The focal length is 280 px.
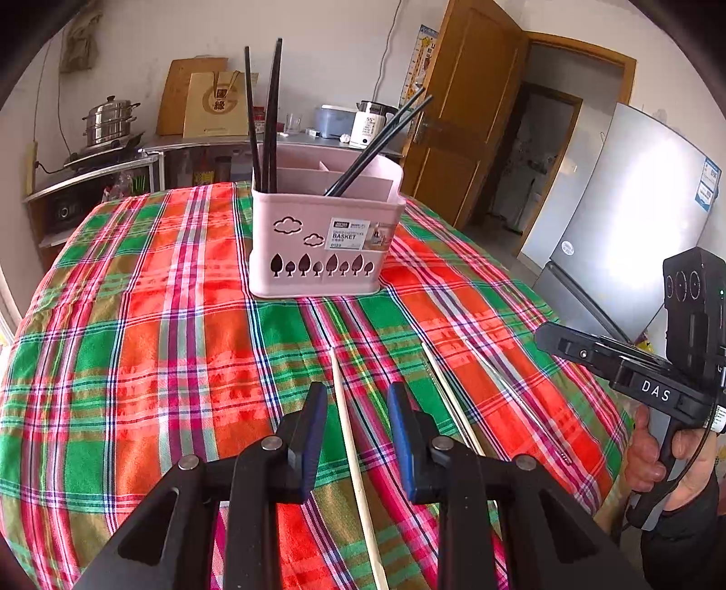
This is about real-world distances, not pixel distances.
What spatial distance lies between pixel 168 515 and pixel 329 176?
285mm

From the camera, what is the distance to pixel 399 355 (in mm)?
257

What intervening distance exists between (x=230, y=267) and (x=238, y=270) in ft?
0.034

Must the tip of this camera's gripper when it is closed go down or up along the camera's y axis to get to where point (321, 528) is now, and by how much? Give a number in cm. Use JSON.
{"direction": "down", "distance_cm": 9.3}

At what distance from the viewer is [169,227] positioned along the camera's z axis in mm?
332

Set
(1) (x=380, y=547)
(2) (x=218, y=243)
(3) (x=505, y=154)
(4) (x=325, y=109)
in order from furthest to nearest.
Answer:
(3) (x=505, y=154) → (4) (x=325, y=109) → (2) (x=218, y=243) → (1) (x=380, y=547)

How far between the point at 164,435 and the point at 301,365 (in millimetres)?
125

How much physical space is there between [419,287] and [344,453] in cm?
23.0

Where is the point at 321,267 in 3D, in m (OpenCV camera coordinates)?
(-0.038, -0.050, 0.279)

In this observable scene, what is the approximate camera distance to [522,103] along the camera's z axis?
2.109 meters

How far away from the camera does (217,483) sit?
0.205 feet

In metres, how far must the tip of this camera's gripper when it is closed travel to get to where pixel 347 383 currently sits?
0.093

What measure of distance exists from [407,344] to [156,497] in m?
0.246

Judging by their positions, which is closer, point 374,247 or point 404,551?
point 404,551

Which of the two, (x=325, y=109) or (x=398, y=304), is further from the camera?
(x=325, y=109)

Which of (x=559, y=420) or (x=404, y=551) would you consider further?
(x=559, y=420)

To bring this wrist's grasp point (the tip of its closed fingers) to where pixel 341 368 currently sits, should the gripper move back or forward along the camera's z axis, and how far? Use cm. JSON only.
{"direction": "forward", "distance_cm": 10.1}

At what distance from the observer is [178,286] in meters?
0.248

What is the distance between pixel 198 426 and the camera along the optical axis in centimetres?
16.0

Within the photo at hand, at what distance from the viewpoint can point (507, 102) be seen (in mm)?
1236

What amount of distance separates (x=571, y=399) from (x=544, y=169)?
4.029 m

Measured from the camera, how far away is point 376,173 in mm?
295

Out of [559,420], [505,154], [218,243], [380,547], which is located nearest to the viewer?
[380,547]

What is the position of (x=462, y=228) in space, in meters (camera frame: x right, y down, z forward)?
(0.774, -0.674, 1.939)

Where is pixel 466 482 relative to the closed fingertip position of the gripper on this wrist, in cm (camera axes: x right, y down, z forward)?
(2.8, 0.8, -7.0)

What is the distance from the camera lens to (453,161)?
1.409 metres

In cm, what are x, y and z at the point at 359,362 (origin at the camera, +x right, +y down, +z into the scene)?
(0.0, 3.9, 23.9)
